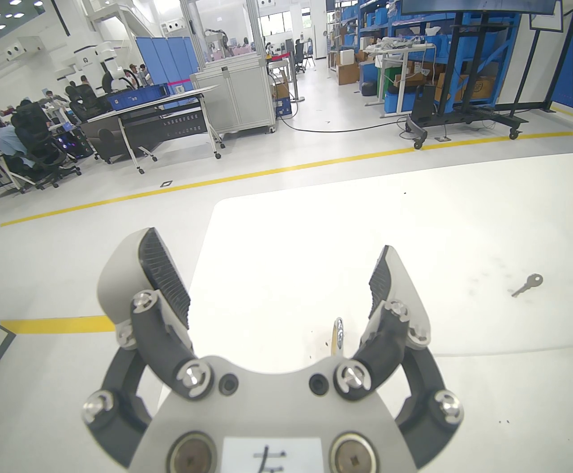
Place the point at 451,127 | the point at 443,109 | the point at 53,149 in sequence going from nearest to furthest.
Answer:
the point at 443,109, the point at 451,127, the point at 53,149

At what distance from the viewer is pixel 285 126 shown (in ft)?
10.337

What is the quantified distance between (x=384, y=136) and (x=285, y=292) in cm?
264.1

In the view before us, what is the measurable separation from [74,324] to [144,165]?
2380mm

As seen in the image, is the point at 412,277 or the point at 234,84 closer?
the point at 412,277

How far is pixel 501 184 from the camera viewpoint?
40.5cm

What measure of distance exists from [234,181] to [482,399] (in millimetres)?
2217

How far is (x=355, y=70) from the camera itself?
4338mm

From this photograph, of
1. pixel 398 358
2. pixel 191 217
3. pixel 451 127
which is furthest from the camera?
pixel 451 127

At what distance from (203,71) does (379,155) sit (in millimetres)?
2394

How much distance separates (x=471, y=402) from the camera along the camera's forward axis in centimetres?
19.5

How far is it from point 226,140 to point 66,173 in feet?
8.407

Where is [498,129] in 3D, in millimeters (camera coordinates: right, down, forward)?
(2291, -1115, 2035)

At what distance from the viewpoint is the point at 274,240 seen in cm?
39.8

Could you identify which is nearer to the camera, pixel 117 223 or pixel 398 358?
pixel 398 358

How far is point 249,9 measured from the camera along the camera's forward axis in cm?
229.4

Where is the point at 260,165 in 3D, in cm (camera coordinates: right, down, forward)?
(-20.1, -77.6, 235.7)

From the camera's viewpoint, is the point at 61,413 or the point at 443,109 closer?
the point at 61,413

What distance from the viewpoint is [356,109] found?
10.335 ft

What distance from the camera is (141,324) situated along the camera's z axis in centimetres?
7.5

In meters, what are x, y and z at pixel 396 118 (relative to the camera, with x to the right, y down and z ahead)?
(1.501, -1.501, 2.663)

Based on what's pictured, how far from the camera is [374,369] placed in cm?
6.6

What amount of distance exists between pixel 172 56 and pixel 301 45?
3.531m
